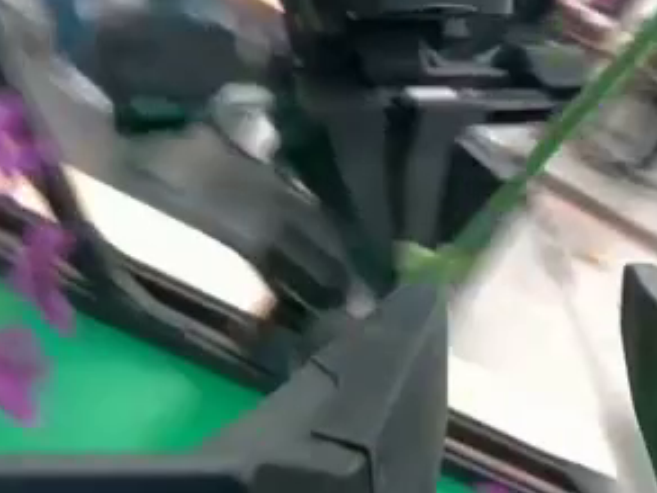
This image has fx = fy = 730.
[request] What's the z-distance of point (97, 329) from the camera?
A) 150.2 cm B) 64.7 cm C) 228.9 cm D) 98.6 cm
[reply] B) 64.7 cm
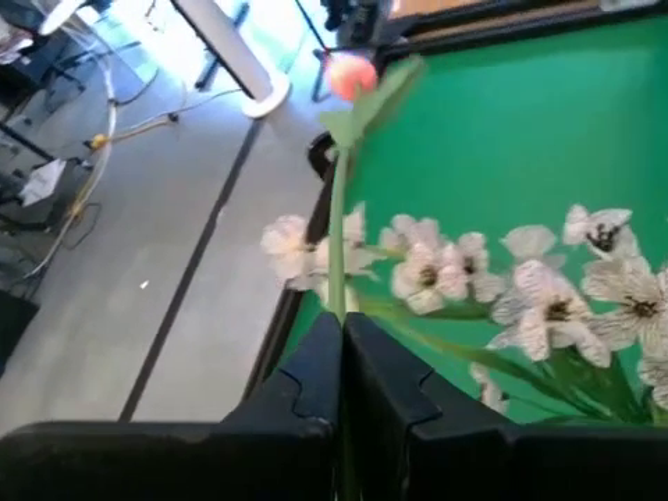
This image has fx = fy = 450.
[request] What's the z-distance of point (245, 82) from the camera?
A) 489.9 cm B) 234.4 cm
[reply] B) 234.4 cm
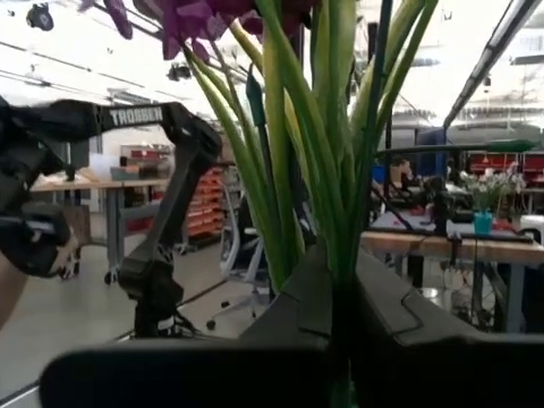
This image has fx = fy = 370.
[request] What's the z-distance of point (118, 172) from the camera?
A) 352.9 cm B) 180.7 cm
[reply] A) 352.9 cm
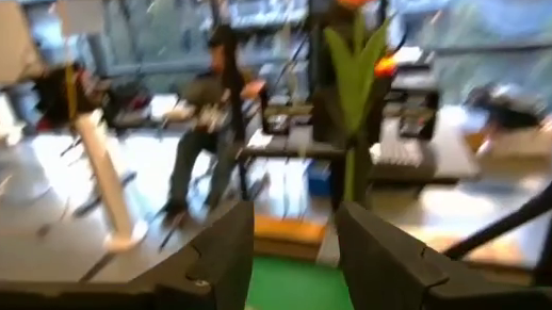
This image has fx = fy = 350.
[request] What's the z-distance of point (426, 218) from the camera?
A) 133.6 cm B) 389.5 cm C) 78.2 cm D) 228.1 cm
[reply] D) 228.1 cm
